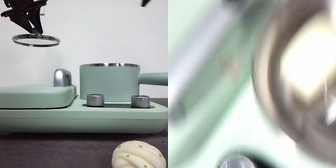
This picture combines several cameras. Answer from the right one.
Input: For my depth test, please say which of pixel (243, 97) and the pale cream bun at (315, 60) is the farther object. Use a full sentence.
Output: Comparing pixel (243, 97) with the pale cream bun at (315, 60), the object at greater depth is pixel (243, 97).
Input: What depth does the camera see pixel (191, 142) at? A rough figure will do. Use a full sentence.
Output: Pixel (191, 142) has a depth from the camera of 33 cm.
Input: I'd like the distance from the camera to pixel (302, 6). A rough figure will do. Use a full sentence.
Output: In camera coordinates, pixel (302, 6) has a depth of 28 cm.
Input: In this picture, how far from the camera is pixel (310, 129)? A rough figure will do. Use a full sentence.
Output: The estimated depth of pixel (310, 129) from the camera is 27 cm.
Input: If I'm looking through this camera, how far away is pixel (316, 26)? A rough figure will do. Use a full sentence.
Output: Seen from the camera, pixel (316, 26) lies at a depth of 28 cm.
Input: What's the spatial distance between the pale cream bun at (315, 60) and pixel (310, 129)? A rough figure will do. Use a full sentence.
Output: The real-world distance between the pale cream bun at (315, 60) and pixel (310, 129) is approximately 5 cm.
